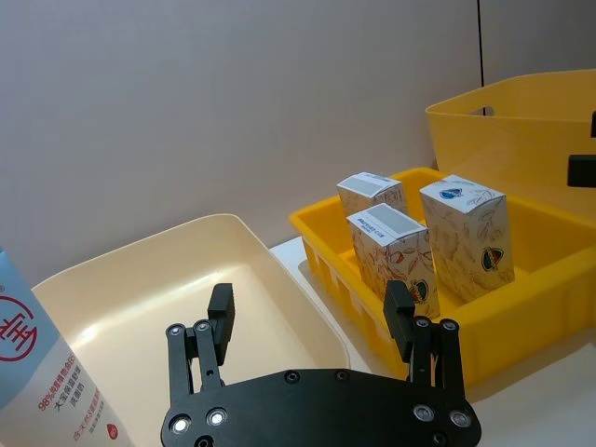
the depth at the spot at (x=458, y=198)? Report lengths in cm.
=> 27.3
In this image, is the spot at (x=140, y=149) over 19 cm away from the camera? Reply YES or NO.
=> YES.
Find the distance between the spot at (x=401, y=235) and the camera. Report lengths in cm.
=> 24.9
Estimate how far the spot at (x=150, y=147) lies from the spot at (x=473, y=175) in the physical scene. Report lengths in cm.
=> 39.9
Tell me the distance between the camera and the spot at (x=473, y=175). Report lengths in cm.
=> 46.8
